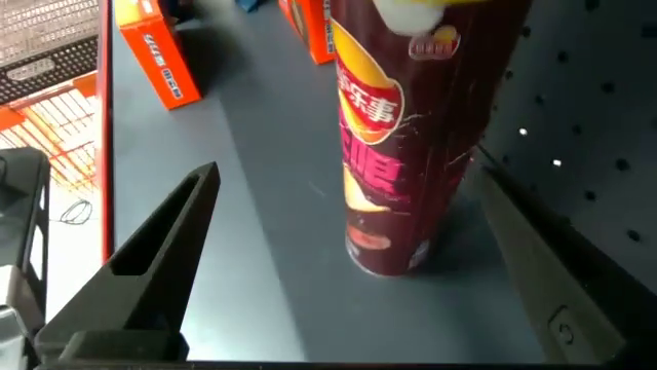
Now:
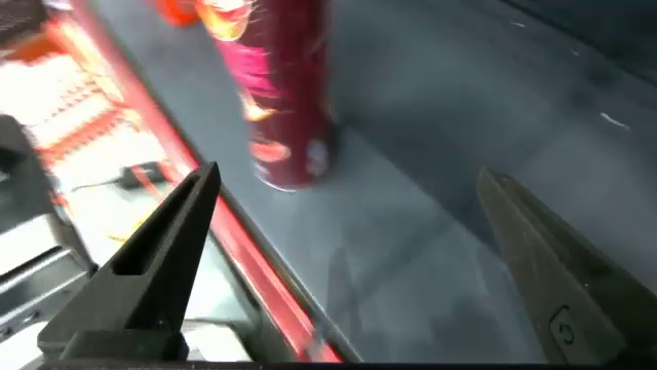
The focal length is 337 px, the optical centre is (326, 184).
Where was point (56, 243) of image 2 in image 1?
[2, 297]
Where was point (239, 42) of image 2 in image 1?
moved
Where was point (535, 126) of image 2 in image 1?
[517, 348]
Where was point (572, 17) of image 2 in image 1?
[588, 234]
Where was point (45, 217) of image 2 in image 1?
[9, 264]
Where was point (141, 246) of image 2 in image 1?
on the gripper
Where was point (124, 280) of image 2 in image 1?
on the gripper
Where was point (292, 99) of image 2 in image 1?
moved
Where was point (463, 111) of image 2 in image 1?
[427, 295]
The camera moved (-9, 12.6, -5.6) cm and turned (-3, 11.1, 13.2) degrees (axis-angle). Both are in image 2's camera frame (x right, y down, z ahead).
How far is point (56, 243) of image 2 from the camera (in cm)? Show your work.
Same point in image 1: (2, 297)
Lens distortion: small
With the camera's turn undone = (2, 297) rotated by (3, -11.1, -13.2) degrees = (-98, 396)
Parallax in x = -98 - 56 = -154 px
Pixels from centre = -98 - 326 = -424 px
Depth = (focal length × move right - pixels from centre × move ahead) / parallax = (337 × (-9) - (-424) × (-5.6)) / (-154) = (-3033 - 2374.4) / (-154) = -5407.4 / (-154) = 35.1 cm
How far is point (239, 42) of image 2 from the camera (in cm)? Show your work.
Same point in image 1: it moved, so can't triangulate
Estimated depth ≈ 15.6 cm
